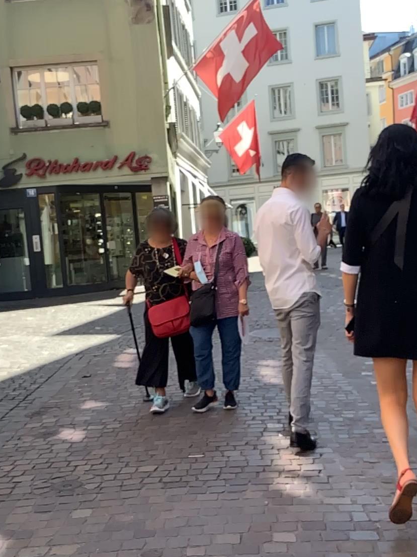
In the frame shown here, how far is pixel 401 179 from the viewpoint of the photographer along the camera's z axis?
3.44m

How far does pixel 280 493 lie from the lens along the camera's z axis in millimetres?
3912

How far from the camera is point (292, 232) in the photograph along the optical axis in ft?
15.9

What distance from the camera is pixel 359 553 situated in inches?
125

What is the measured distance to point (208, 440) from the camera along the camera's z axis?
4.95 metres

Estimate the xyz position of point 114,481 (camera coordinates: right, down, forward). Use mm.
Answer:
(-501, 1082, 4258)

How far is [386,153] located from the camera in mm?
3469

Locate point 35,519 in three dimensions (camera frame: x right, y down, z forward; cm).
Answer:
(-82, 114, 378)

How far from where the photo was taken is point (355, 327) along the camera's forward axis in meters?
3.65

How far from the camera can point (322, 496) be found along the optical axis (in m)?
3.83

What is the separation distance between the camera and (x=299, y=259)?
486cm
